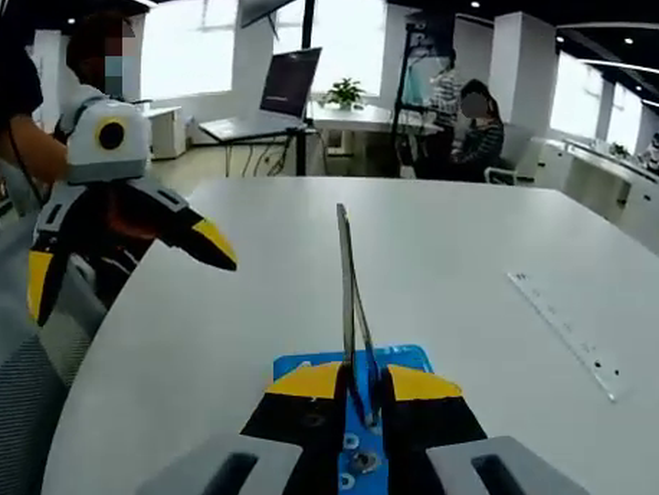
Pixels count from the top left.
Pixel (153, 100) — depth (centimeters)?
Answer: 391.7
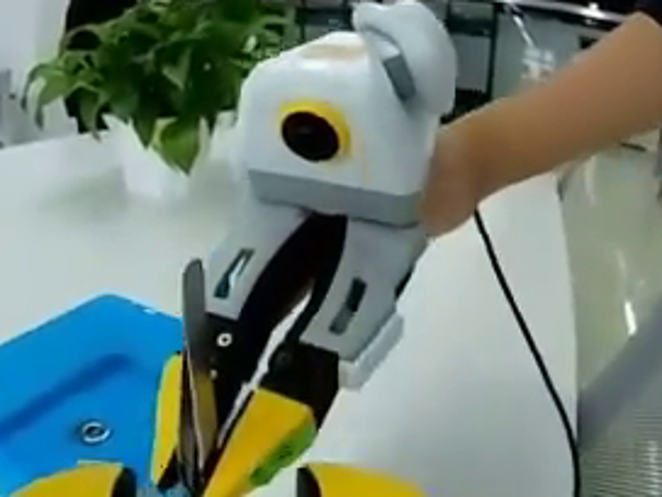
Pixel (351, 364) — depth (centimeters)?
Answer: 17.8
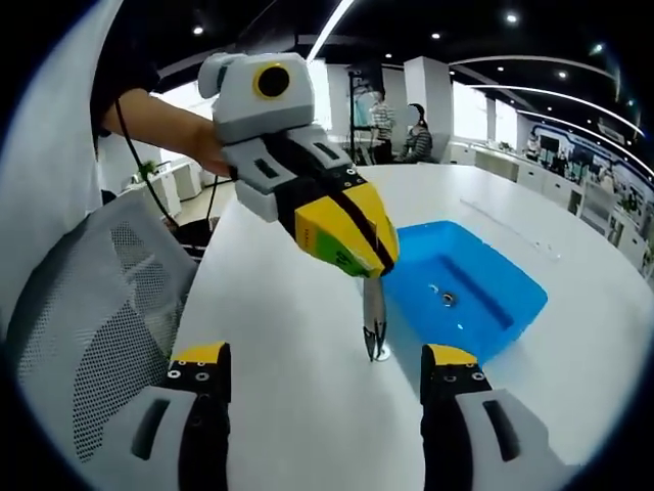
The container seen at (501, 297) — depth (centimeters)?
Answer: 17.4
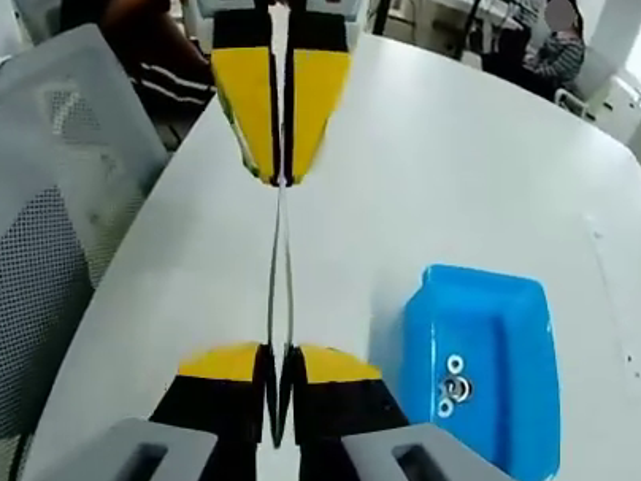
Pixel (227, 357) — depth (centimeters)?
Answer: 9.5
